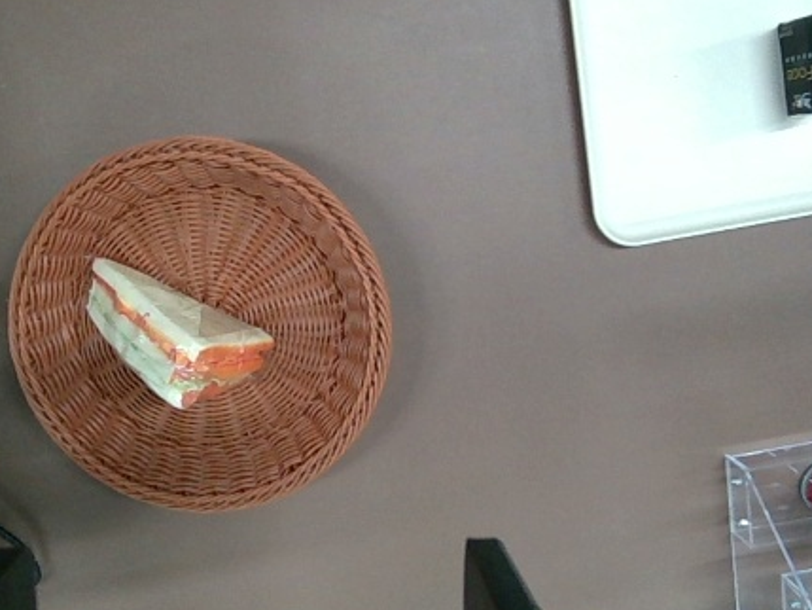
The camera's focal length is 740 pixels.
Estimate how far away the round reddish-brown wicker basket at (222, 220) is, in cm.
56.3
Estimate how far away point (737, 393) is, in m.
0.639
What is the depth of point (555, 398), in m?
0.637
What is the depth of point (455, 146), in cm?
59.3
